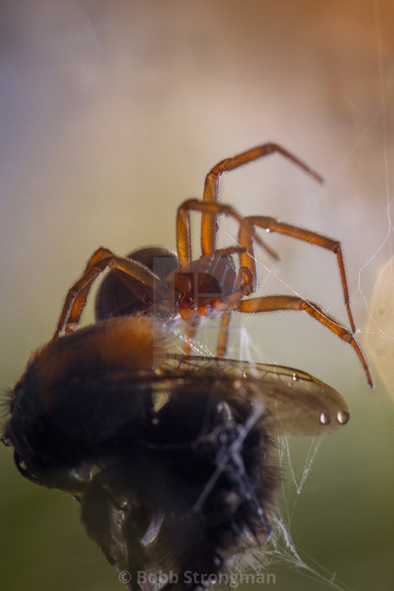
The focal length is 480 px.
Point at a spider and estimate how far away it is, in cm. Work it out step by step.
Location: (205, 273)
Edge pixels: (68, 292), (340, 247)
Apparent size = √((340 - 68)² + (292 - 247)²) = 276 px
True size ≈ 1.4 cm
Distance = focal length × true size / apparent size = 480 × 1.4 / 276 = 2.4 cm
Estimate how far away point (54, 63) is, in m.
0.026
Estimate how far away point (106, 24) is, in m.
0.025
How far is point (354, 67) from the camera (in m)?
0.024
